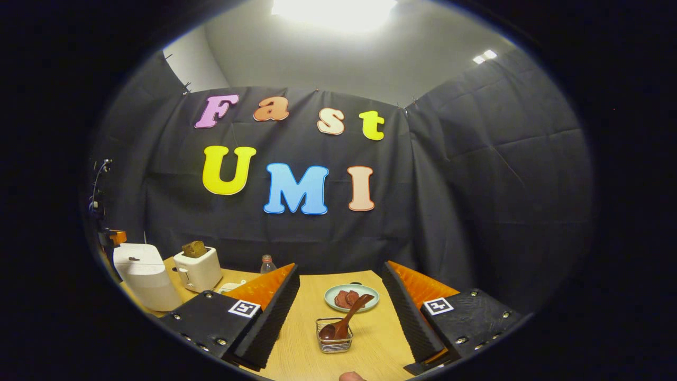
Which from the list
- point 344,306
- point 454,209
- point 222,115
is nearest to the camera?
point 344,306

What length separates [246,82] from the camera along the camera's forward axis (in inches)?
66.07

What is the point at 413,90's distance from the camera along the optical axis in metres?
1.82

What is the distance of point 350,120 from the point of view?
112.2cm

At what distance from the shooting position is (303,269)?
0.90m

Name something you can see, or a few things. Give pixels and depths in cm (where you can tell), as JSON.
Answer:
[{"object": "wire chopstick holder", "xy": [334, 343]}, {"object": "plate", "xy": [331, 297], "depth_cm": 53.4}, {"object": "wooden spoon", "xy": [344, 323]}, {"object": "toaster", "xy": [197, 269]}]

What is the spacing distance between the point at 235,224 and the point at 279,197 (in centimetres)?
33.0

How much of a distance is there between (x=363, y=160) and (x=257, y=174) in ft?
2.23

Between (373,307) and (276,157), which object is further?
(276,157)

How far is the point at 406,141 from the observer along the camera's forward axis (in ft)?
3.66

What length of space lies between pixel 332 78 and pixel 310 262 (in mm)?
2273

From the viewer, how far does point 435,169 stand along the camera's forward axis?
0.89 metres

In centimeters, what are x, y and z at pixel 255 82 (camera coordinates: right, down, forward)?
(-119.9, -179.0, 166.6)

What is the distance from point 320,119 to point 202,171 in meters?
0.88

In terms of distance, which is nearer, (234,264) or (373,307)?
(373,307)

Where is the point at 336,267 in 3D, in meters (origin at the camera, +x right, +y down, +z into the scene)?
(-0.024, 0.511, 0.945)

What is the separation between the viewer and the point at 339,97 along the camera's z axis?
113.5 cm

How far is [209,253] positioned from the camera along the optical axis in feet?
1.64
